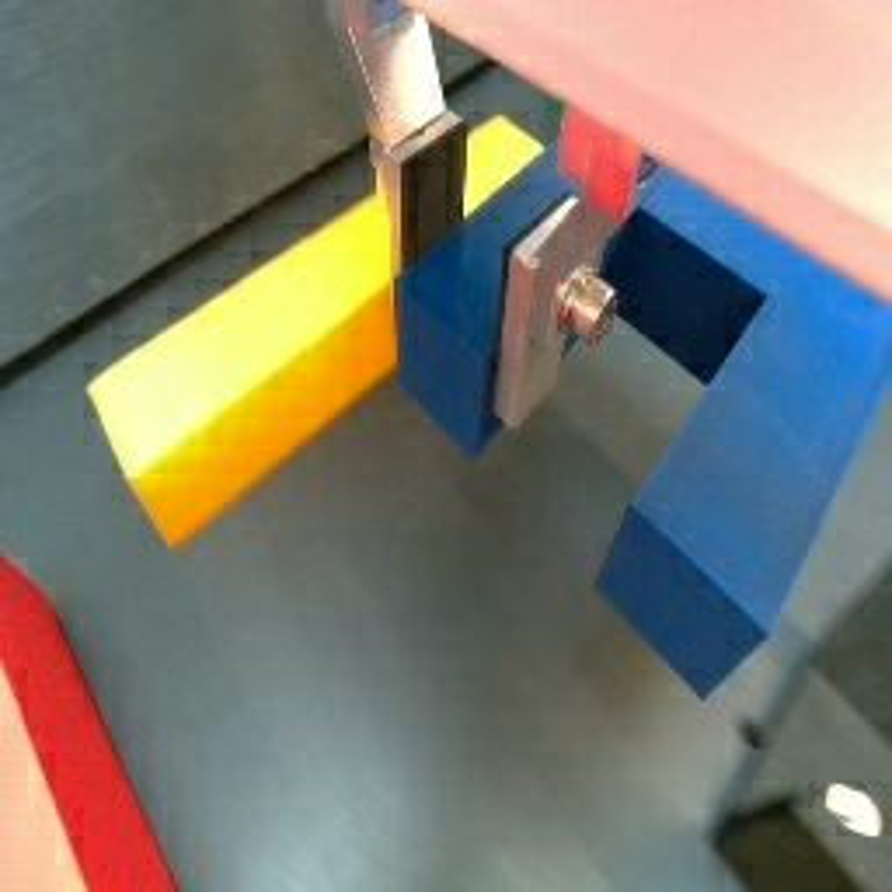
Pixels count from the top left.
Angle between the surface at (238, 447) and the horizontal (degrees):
89 degrees
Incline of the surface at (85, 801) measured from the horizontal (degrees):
90 degrees
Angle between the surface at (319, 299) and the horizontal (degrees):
1 degree
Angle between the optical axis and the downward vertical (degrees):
35 degrees
